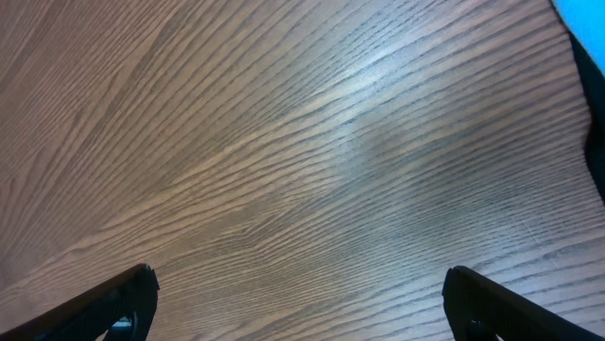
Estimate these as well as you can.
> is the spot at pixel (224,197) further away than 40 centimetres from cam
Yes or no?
no
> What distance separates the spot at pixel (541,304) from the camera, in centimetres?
21.2 centimetres
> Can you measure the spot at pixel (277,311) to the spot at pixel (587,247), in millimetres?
248 millimetres
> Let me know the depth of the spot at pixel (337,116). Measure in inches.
9.0 inches
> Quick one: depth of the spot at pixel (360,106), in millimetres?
222 millimetres
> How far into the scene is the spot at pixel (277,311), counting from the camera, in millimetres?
300 millimetres
